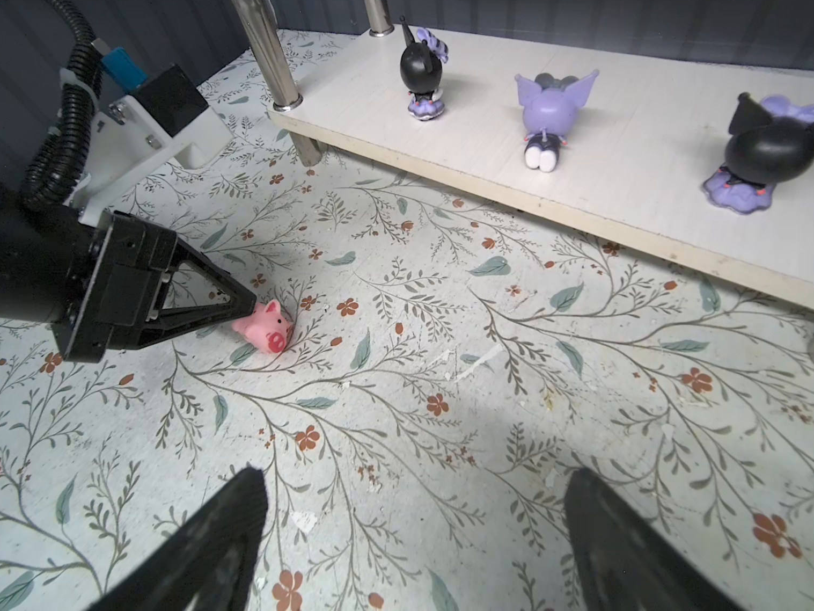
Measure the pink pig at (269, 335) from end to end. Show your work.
Real size ~ 3.3 cm
Edges: (253, 312), (281, 351)
Size in the image = sqrt((281 - 253)**2 + (351 - 312)**2) = 48 px
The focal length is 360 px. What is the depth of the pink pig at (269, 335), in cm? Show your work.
Depth = focal length * real size / size in the image = 360 * 3.3 / 48 = 24.8 cm
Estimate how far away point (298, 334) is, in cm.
28.6
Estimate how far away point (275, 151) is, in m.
0.439
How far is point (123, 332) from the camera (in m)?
0.182
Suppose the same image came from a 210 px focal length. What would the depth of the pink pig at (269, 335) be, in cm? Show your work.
Depth = focal length * real size / size in the image = 210 * 3.3 / 48 = 14.4 cm
